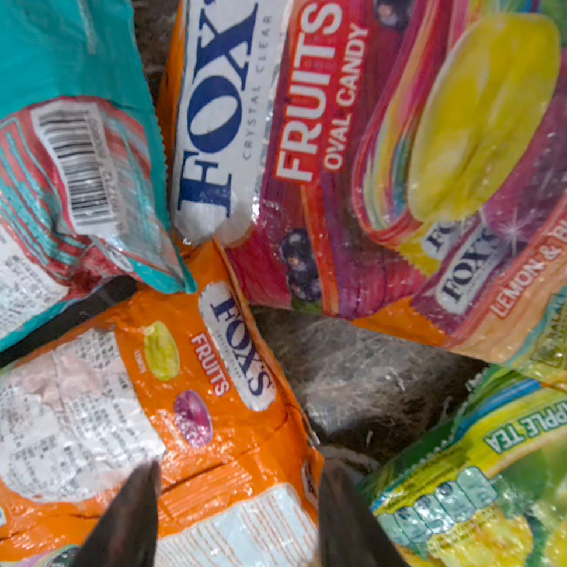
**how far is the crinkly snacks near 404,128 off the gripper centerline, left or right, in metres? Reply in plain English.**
The sideways correction needed to align the end effector with the crinkly snacks near 404,128 is 0.048 m right.

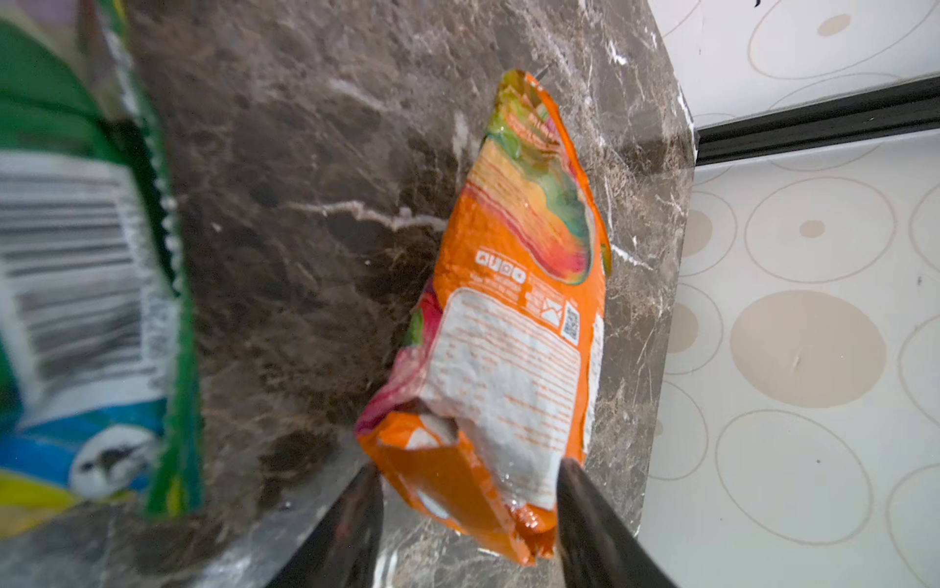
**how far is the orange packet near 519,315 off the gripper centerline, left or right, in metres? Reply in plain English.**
The sideways correction needed to align the end effector with the orange packet near 519,315 is 0.015 m right.

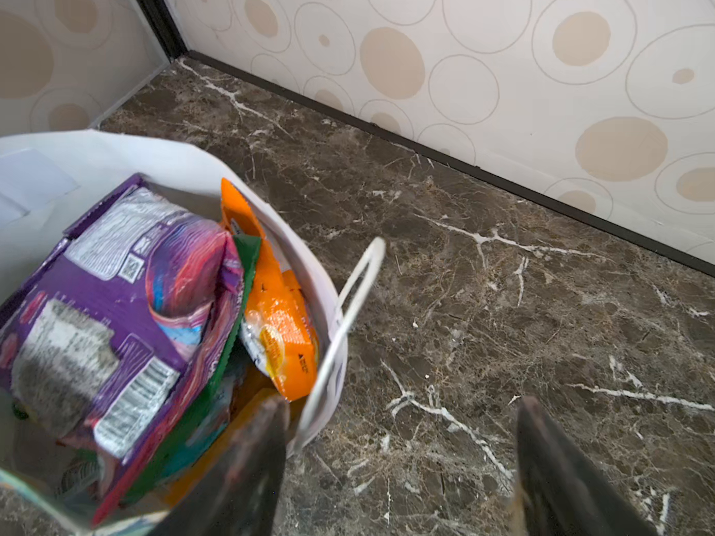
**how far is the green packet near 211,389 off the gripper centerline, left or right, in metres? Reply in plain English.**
The sideways correction needed to align the end effector with the green packet near 211,389 is 0.101 m left.

